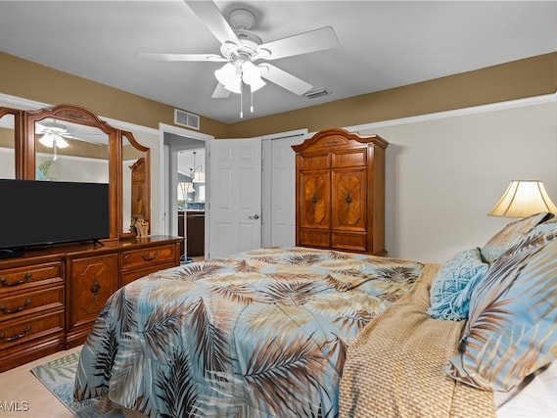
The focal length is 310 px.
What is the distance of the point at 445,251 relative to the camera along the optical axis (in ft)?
11.2

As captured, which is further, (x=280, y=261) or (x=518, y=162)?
(x=518, y=162)

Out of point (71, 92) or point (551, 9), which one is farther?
point (71, 92)

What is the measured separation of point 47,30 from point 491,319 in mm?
3327

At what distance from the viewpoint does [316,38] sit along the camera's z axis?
6.22 feet

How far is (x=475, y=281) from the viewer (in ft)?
4.08

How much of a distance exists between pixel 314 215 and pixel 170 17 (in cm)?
242

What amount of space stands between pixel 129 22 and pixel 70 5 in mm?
368

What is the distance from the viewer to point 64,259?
258 centimetres

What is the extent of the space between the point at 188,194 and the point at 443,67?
6.86m

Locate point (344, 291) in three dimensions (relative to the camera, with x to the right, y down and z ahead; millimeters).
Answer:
(324, 408, 1550)

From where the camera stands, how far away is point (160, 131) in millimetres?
4068

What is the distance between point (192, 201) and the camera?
8.62 metres

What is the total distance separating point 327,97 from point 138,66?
2.21 metres

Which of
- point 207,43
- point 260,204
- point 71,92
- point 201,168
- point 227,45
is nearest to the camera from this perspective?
point 227,45

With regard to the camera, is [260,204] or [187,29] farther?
[260,204]

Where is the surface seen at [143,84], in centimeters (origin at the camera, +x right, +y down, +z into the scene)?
(-152, -140, 348)

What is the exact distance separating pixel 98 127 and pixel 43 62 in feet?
2.35

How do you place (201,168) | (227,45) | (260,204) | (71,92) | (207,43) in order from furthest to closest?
1. (201,168)
2. (260,204)
3. (71,92)
4. (207,43)
5. (227,45)

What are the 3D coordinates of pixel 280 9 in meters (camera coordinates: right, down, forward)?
(0.01, -1.37, 2.14)

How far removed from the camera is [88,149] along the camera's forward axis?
3.21m

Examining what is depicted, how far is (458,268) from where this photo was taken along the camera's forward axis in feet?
4.61

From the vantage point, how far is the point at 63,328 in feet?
8.42
